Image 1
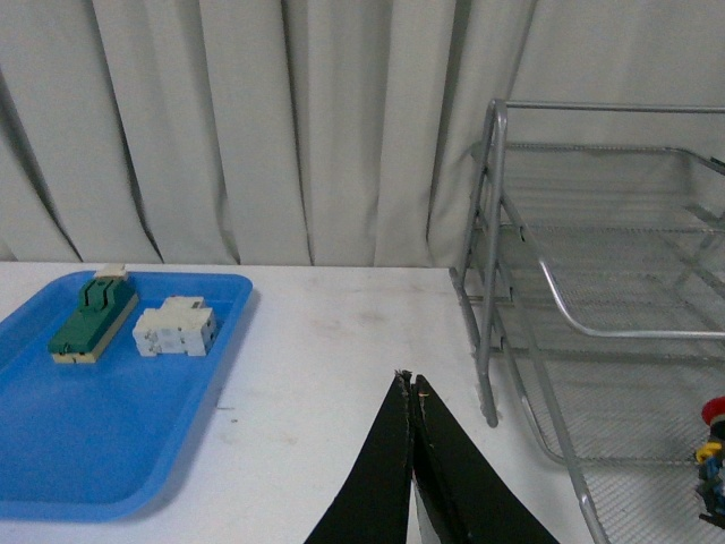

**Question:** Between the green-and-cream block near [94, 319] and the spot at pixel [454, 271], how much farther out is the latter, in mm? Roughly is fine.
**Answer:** 153 mm

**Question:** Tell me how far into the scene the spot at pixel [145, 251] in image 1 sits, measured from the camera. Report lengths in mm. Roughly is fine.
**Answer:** 683 mm

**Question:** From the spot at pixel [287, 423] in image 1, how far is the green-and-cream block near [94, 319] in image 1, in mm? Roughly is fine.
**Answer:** 271 mm

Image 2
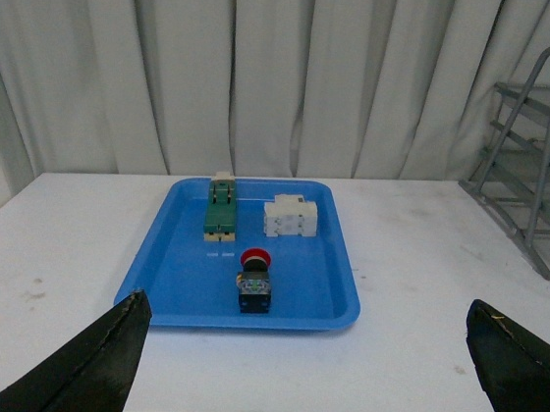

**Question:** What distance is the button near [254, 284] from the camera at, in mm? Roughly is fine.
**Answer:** 452 mm

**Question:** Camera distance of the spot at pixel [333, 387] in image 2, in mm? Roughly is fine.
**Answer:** 374 mm

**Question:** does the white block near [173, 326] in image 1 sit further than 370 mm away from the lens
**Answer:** yes

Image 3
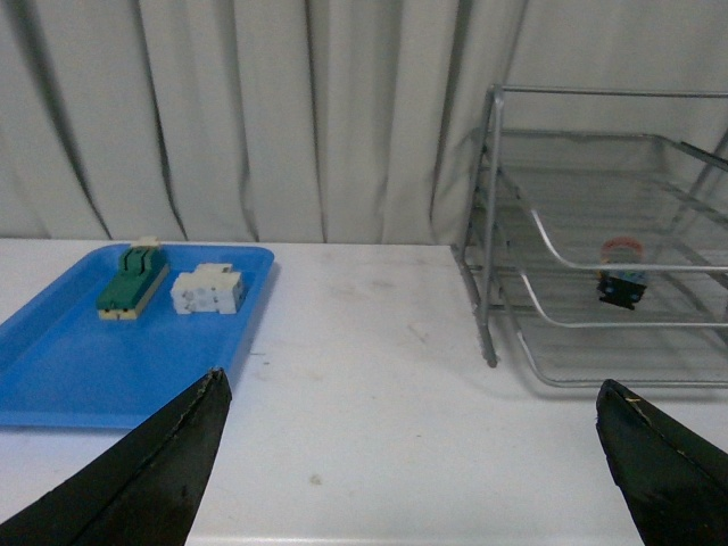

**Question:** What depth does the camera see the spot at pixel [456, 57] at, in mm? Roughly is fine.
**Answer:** 595 mm

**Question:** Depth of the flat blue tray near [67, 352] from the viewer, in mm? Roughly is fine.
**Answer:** 517 mm

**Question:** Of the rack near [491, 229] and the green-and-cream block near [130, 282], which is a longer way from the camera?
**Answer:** the green-and-cream block

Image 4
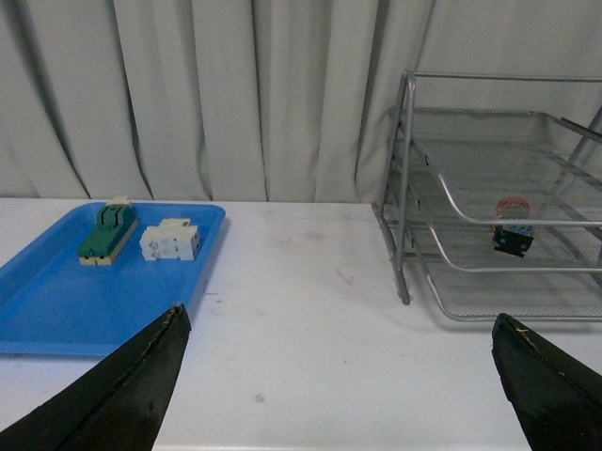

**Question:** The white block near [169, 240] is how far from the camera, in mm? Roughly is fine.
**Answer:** 560 mm

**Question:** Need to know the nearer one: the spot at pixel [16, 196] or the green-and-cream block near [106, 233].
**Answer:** the green-and-cream block near [106, 233]

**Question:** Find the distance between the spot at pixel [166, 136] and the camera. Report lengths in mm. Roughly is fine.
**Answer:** 668 mm

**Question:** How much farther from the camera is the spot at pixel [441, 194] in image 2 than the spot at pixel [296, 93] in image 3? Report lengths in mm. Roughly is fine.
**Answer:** 117 mm

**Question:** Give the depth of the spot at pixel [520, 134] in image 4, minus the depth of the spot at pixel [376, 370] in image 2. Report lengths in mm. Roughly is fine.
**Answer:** 270 mm

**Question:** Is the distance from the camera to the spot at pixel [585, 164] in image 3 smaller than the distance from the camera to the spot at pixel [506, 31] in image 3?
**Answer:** no

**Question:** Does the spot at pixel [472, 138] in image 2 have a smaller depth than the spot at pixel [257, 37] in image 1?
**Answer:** no

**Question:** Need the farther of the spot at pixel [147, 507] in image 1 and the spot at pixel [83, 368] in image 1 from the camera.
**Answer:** the spot at pixel [83, 368] in image 1

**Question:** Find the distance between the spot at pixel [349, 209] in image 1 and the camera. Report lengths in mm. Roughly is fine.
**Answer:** 627 mm

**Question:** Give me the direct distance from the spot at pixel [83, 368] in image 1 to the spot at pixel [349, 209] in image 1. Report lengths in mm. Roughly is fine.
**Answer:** 375 mm

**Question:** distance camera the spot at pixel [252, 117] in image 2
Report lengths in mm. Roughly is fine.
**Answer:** 670 mm

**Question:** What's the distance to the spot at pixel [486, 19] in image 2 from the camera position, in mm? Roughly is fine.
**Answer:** 589 mm

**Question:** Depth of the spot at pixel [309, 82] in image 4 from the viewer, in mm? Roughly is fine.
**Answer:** 620 mm

